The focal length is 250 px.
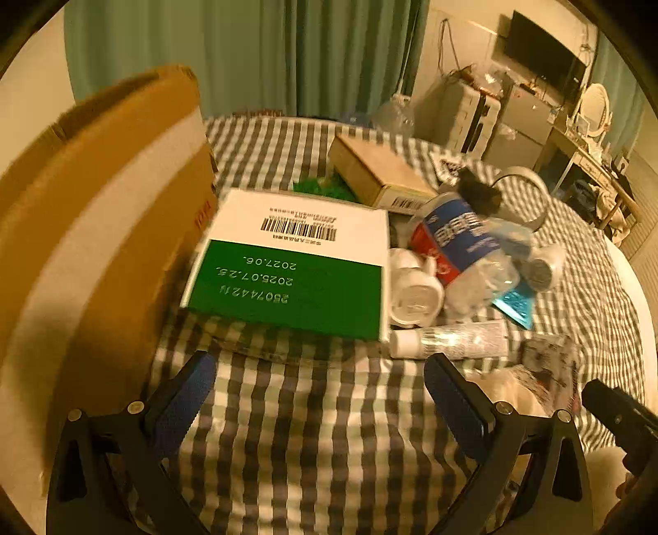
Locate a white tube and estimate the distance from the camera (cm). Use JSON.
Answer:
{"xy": [448, 340], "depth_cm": 15.5}

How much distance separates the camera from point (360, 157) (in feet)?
0.632

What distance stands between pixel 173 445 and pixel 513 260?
0.279m

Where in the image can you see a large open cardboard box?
[90,247]

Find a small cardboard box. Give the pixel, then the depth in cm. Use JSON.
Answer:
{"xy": [378, 173], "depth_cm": 18.3}

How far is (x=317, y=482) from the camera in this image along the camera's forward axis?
0.363 ft

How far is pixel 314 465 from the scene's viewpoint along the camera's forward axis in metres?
0.117

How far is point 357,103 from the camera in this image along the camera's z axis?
4.838 feet

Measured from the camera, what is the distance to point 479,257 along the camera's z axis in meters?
0.143

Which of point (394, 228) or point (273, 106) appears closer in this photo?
point (394, 228)

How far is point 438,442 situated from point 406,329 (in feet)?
0.270

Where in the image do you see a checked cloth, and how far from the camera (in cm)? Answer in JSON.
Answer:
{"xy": [312, 412], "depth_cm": 13.5}

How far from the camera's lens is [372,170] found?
0.182 m

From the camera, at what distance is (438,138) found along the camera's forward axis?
1.302 m

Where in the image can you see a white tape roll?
(531, 181)

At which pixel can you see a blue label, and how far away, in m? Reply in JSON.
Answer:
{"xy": [457, 243], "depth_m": 0.148}

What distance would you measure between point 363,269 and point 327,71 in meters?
1.857

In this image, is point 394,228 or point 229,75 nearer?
point 394,228

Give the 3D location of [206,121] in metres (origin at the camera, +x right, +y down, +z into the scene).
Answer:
(-0.169, -0.236, 0.297)

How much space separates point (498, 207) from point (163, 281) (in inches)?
11.45

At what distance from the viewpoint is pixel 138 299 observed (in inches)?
4.88

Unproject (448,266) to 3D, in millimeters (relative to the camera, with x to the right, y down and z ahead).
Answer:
(85, -9, 151)

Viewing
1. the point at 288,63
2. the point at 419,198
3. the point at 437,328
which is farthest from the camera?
the point at 288,63
